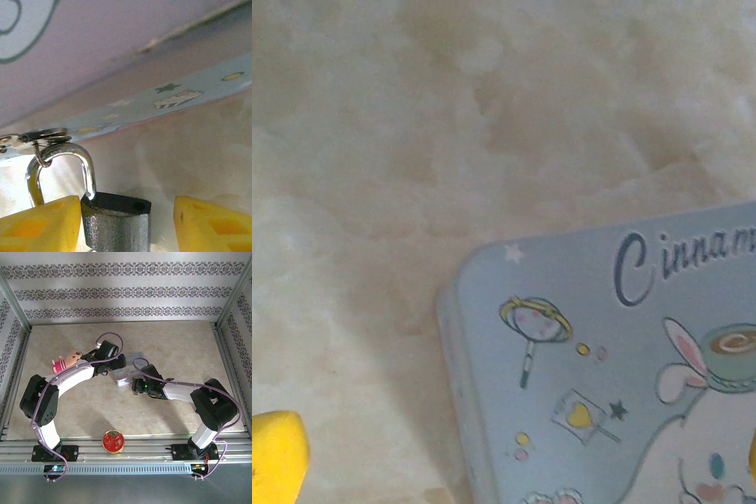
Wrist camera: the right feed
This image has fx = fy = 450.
Determine if the box lid at pixel [669, 374] is positioned left of the end effector.
A: Yes
B: No

B

Robot self-check: advance 7 cm in gripper direction; still short of the box lid at pixel [669, 374]?
A: Yes
B: No

B

